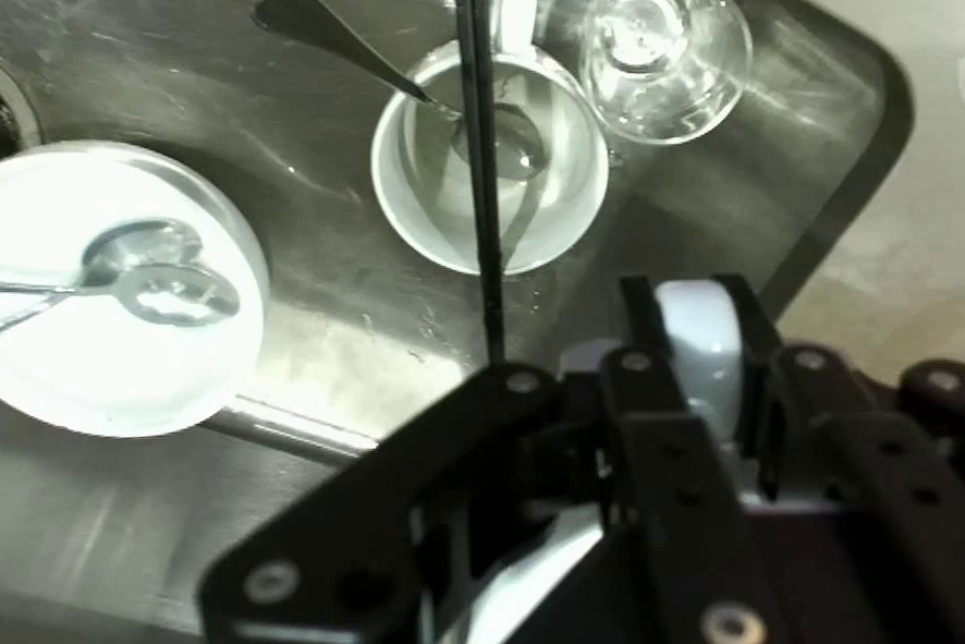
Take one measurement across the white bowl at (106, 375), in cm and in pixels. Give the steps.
Physical size ≈ 16.7 cm
Opposite edges: (45, 147), (163, 433)
Size in the image = √((163 − 45)² + (433 − 147)²) = 309 px
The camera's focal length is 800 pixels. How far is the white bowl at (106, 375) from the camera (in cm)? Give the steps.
Depth = focal length × physical size ÷ size in the image = 800 × 16.7 ÷ 309 = 43.2 cm
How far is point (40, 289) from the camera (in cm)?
41.3
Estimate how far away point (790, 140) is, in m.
0.438
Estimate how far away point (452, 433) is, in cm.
10.8
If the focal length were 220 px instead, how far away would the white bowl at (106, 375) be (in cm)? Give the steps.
Depth = focal length × physical size ÷ size in the image = 220 × 16.7 ÷ 309 = 11.9 cm
